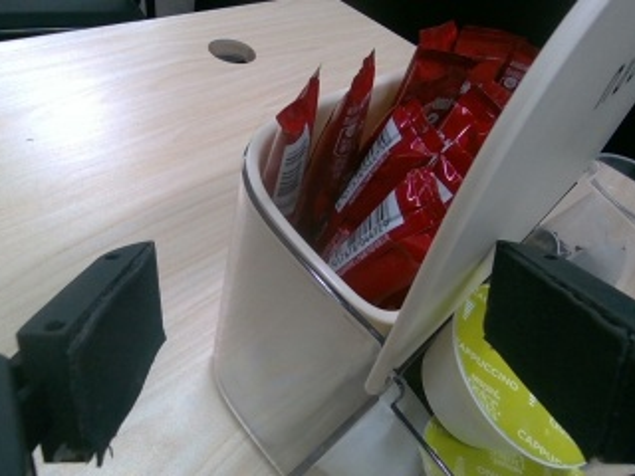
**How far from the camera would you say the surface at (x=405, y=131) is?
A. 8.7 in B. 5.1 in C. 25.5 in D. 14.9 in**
B.

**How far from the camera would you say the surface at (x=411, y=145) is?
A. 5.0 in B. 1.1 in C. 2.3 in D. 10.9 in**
A.

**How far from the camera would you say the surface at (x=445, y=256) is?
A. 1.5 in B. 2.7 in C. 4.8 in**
B.

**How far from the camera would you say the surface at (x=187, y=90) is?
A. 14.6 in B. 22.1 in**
A.

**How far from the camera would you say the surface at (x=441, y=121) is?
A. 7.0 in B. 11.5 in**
A.

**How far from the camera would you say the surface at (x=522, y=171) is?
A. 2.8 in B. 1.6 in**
A.

